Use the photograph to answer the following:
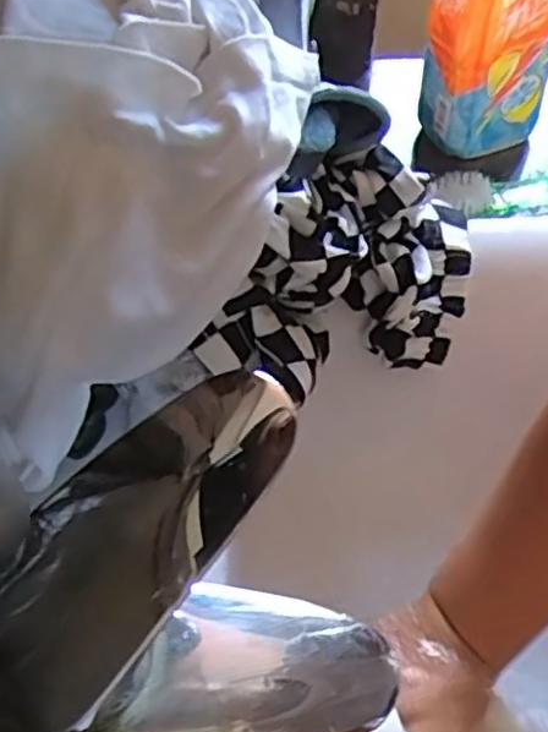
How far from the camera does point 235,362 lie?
0.38 m

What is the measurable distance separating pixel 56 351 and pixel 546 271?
0.28 m

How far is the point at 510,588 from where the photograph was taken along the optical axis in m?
0.35

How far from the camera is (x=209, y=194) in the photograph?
0.992 feet

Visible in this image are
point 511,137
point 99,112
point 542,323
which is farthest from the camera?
point 511,137

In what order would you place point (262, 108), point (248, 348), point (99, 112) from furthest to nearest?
point (248, 348) > point (262, 108) > point (99, 112)

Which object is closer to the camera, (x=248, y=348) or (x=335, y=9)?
(x=248, y=348)

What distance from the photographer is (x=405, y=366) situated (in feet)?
1.44

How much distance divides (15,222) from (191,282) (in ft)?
0.22

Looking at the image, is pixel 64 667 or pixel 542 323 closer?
pixel 64 667

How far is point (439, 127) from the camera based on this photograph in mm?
628

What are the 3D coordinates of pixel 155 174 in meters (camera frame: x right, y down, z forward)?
(-0.044, -0.072, 0.291)

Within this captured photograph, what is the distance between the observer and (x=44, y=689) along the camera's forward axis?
24.2cm

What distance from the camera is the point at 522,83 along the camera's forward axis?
60.3 cm

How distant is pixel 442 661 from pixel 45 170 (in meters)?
0.26

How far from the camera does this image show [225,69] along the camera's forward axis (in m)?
0.31

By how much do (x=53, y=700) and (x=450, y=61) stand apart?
51.8 centimetres

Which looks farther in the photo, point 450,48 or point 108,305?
point 450,48

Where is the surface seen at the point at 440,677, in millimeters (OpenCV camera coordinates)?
(72, 134, 347)

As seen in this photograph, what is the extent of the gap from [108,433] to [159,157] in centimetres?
14.0

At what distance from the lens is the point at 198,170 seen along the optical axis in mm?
299

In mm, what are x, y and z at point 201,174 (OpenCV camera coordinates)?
(-28, -74, 300)

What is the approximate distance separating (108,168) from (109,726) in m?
0.19
